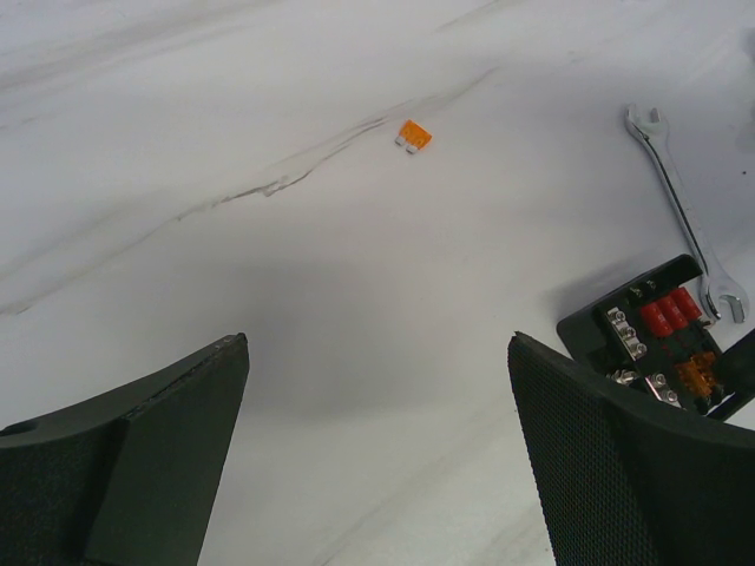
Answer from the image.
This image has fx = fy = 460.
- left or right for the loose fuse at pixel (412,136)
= right
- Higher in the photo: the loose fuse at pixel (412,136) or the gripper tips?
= the loose fuse at pixel (412,136)
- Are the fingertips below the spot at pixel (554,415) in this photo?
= no
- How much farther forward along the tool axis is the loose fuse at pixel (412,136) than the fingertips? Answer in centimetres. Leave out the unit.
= 17.8
